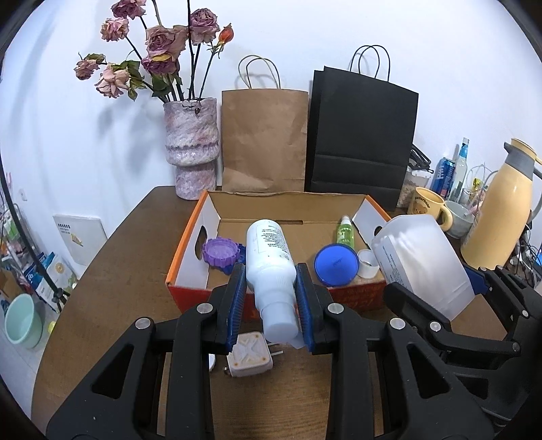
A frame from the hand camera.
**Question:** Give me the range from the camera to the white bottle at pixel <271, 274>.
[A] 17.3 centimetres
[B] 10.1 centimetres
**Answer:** B

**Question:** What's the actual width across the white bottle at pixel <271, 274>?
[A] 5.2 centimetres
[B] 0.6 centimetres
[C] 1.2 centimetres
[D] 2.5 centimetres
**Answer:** D

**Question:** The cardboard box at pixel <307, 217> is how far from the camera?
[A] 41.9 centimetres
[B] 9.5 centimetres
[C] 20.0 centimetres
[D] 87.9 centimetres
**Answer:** A

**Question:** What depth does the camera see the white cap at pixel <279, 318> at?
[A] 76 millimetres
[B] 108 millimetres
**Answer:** A

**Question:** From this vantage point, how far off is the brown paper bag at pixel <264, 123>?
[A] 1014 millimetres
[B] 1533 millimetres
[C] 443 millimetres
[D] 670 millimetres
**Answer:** C

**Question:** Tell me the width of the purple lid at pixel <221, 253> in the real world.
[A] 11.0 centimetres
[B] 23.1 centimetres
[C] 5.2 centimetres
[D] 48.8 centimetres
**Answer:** C

